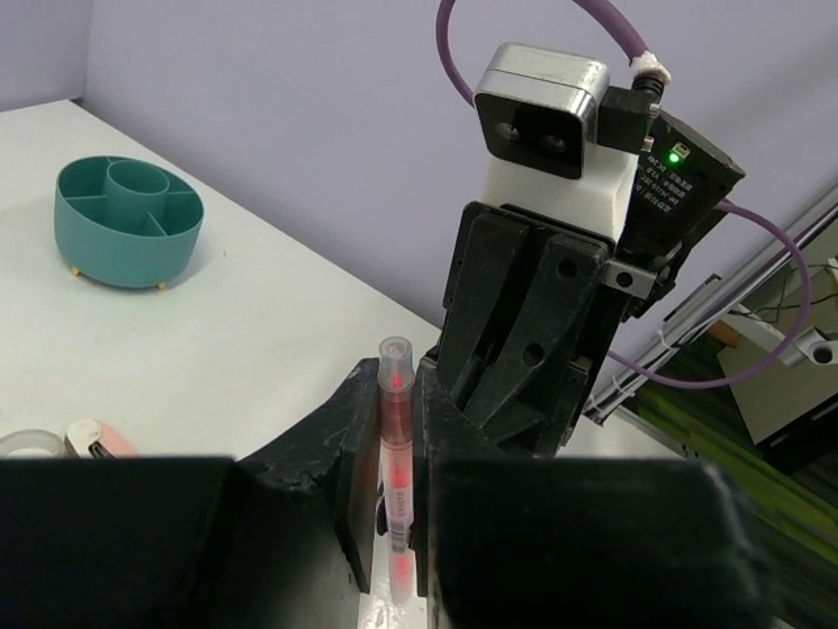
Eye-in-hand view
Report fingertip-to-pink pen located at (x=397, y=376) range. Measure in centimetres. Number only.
2.0
